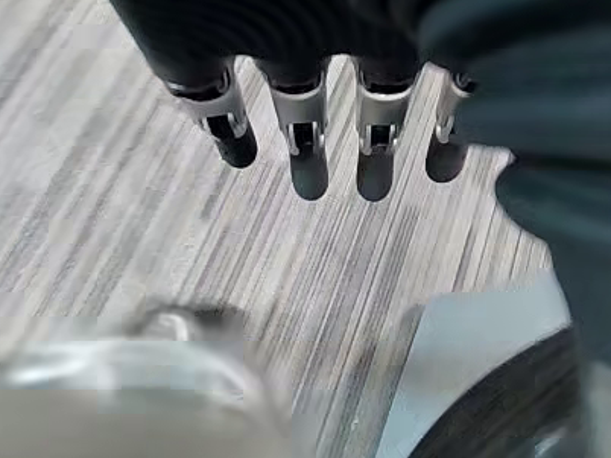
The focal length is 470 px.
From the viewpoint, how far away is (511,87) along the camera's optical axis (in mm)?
62

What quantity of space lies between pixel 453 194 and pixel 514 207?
2.207 ft

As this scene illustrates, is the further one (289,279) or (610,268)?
(289,279)

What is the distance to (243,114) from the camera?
15.4 centimetres

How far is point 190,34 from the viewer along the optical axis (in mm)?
87

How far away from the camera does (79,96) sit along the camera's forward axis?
57.1 centimetres

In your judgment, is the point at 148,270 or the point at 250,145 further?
the point at 148,270

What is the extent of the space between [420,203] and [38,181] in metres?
0.48

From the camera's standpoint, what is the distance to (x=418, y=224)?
0.69 m

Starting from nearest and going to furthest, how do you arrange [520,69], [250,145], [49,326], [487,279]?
[520,69] < [250,145] < [49,326] < [487,279]

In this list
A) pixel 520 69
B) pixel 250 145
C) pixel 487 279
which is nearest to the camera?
pixel 520 69

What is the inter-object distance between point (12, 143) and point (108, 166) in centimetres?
9.4

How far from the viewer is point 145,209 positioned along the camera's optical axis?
57.2 cm

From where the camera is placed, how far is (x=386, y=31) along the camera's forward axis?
78 millimetres

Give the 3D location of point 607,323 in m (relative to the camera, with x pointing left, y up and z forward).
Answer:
(-0.047, -0.015, 0.070)

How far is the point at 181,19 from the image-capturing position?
8.2 centimetres

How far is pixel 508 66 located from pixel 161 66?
0.07 metres

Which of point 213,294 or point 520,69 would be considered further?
point 213,294

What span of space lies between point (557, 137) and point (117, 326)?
552 mm

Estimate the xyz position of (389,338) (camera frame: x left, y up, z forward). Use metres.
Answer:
(-0.119, -0.153, 0.644)

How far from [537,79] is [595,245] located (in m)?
0.02

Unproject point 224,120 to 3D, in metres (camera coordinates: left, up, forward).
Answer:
(0.024, 0.032, 0.147)

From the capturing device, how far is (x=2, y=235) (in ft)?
1.74
